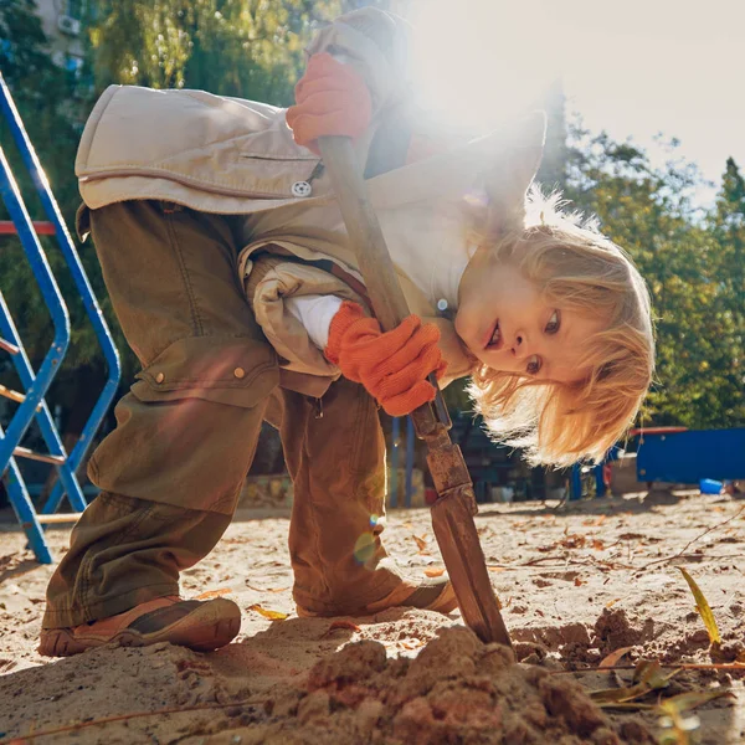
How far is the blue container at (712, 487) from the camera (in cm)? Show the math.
Edges: (699, 486), (723, 486)
True size ≈ 26.9 cm
Size in the image = 723 − 699 = 24 px
Focal length ≈ 820 px
Distance from the camera = focal length × true size / size in the image = 820 × 26.9 / 24 = 919.1 cm
